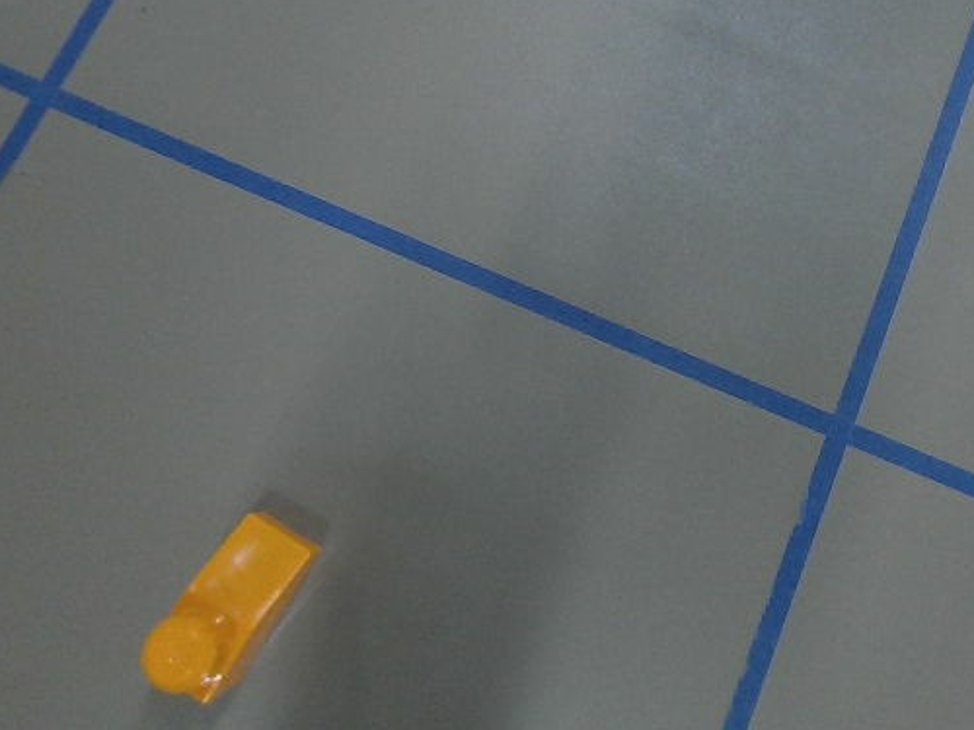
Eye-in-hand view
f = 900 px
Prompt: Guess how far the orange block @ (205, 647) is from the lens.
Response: roughly 32.5 cm

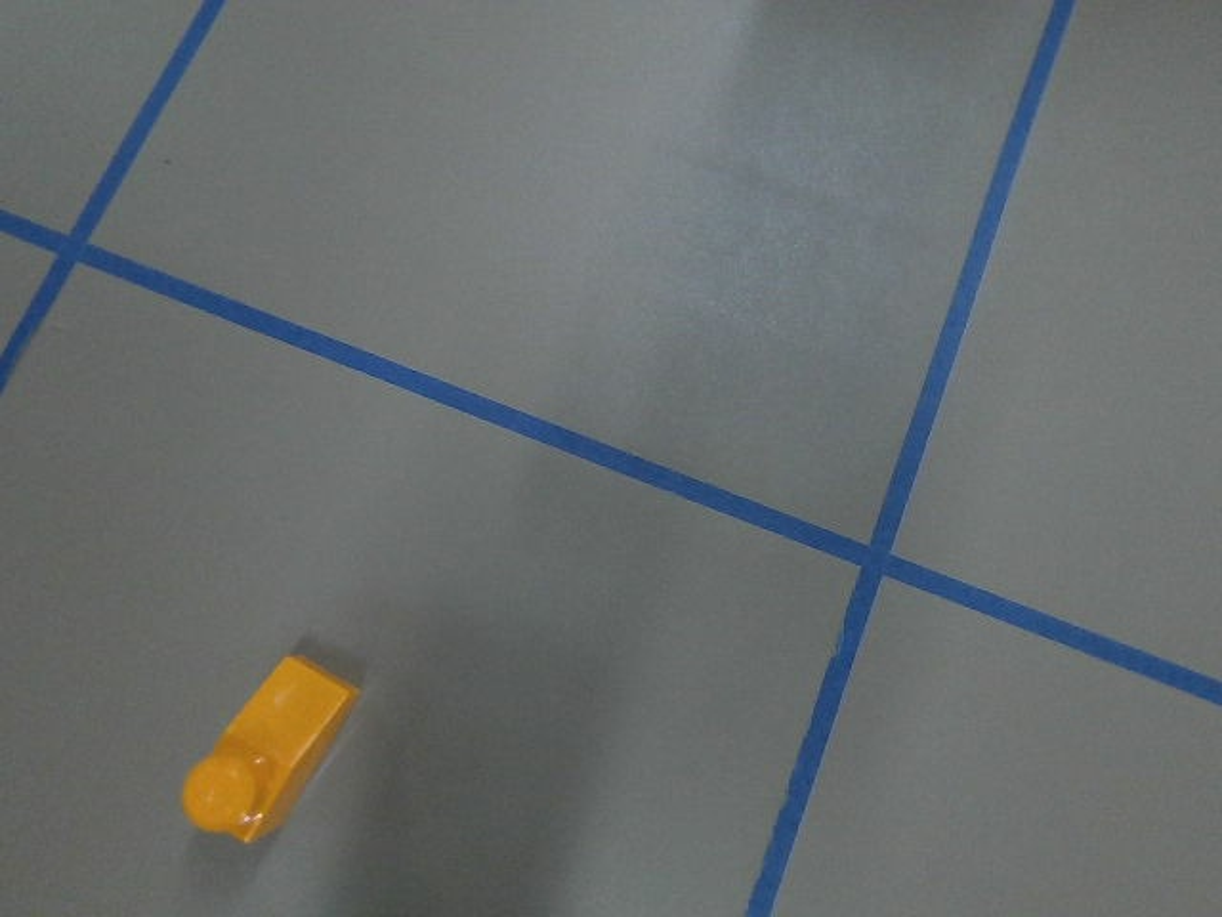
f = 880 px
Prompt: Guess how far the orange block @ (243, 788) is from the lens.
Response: roughly 32.0 cm

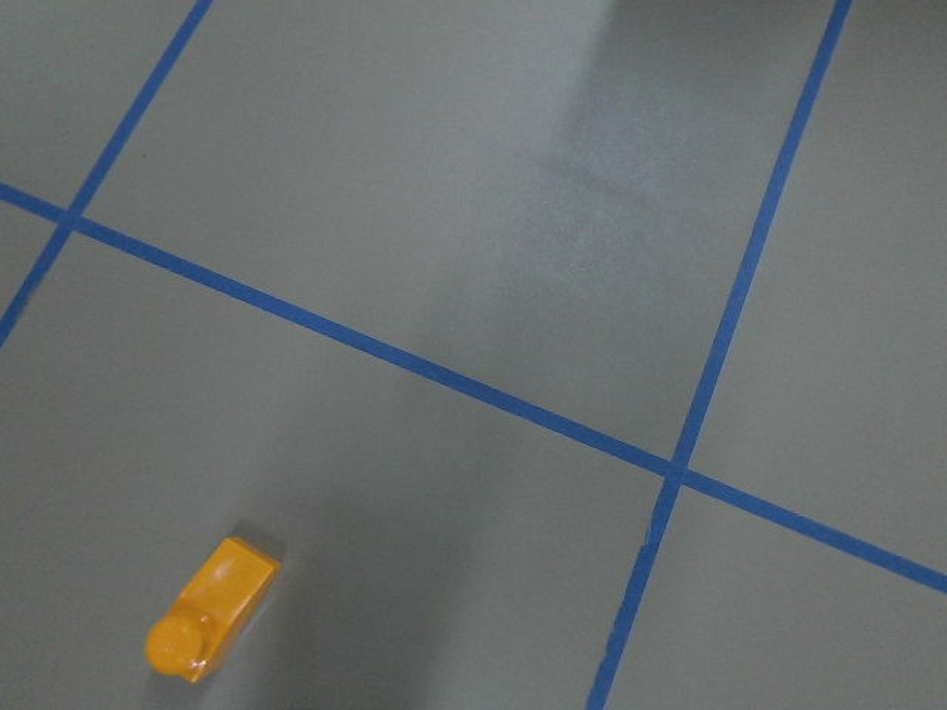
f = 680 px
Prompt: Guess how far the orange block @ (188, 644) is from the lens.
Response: roughly 32.4 cm

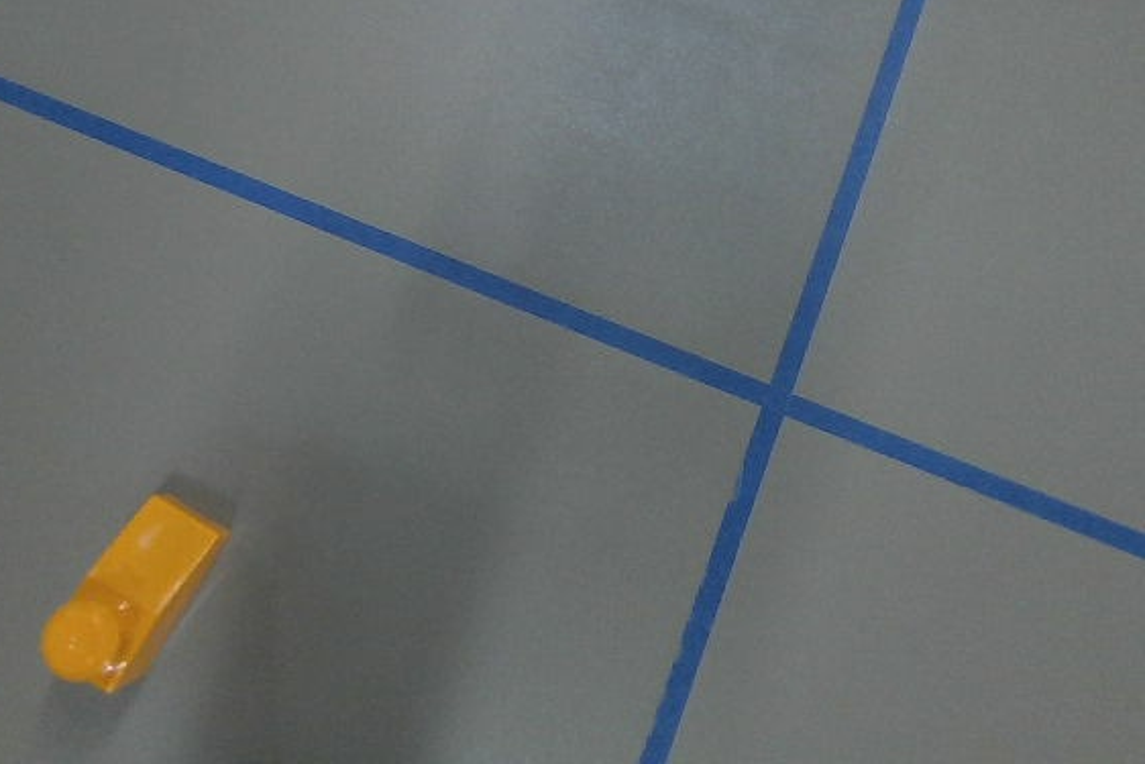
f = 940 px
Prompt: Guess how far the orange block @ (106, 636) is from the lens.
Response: roughly 32.2 cm

